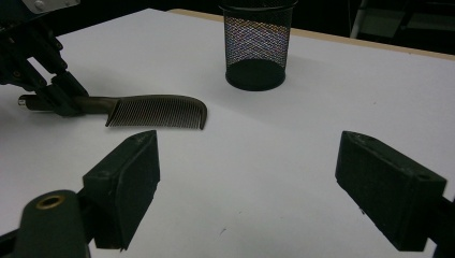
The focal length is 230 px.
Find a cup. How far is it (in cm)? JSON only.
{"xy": [258, 19], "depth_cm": 24.1}
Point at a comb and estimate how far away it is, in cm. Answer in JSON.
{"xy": [147, 110], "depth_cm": 26.8}
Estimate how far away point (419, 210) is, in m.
0.064
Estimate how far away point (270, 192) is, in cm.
18.8
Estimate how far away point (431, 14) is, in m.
1.212
